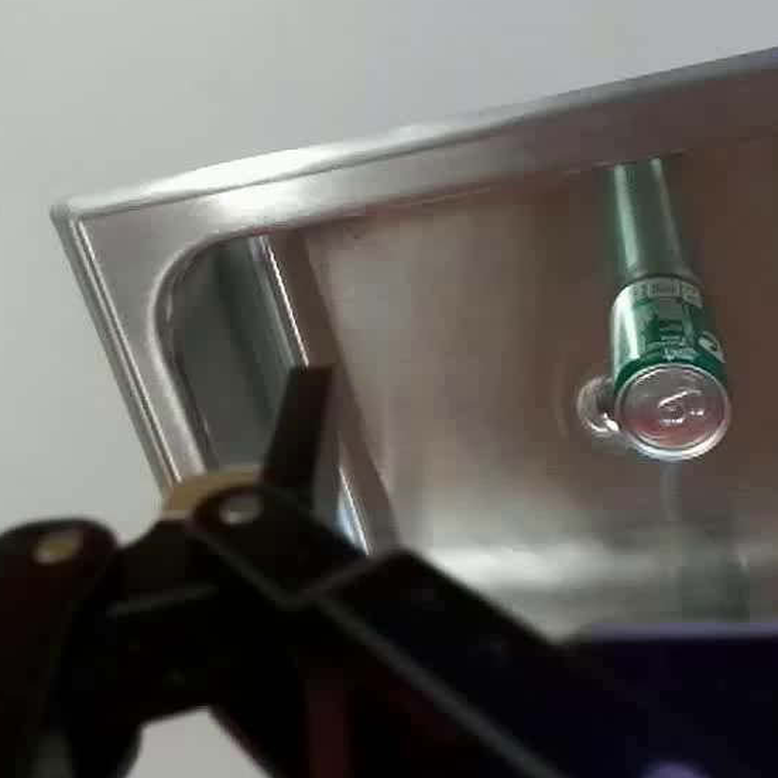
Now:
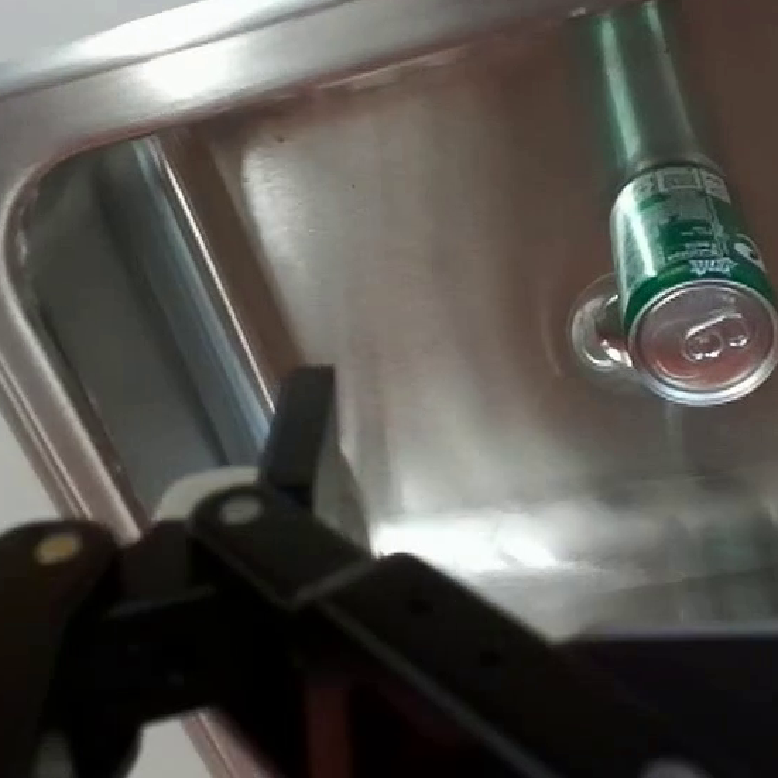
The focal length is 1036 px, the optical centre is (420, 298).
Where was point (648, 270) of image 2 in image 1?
[633, 354]
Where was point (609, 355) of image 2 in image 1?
[606, 424]
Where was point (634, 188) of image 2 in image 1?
[629, 292]
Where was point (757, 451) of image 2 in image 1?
[722, 510]
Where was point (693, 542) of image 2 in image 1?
[672, 582]
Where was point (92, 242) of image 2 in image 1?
[214, 308]
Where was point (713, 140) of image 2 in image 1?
[691, 259]
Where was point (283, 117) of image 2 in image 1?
[361, 224]
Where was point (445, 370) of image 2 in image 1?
[473, 428]
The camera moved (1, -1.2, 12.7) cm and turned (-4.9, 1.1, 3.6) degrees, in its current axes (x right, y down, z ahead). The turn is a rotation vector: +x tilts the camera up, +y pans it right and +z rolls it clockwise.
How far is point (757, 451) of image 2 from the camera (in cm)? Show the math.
Same point in image 1: (722, 510)
Lens distortion: small
With the camera's turn undone = (722, 510) rotated by (4.9, -1.1, -3.6) degrees = (707, 400)
Shift in y = 400 - 451 = -51 px
Pixels from centre = 400 - 298 = 102 px
Depth = (focal length * move down - pixels from centre * move ahead) / shift = (1036 * (-1.2) - 102 * 12.7) / (-51) = (-1243.2 - 1295.4) / (-51) = -2538.6 / (-51) = 49.8 cm
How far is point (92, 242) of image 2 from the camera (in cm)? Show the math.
Same point in image 1: (214, 308)
Lens distortion: small
With the camera's turn undone = (214, 308) rotated by (4.9, -1.1, -3.6) degrees = (191, 233)
Shift in x = 191 - 92 = 99 px
Pixels from centre = 191 - 420 = -229 px
Depth = (focal length * move right - pixels from centre * move ahead) / shift = (1036 * 1 - (-229) * 12.7) / 99 = (1036 - (-2908.3)) / 99 = 3944.3 / 99 = 39.8 cm
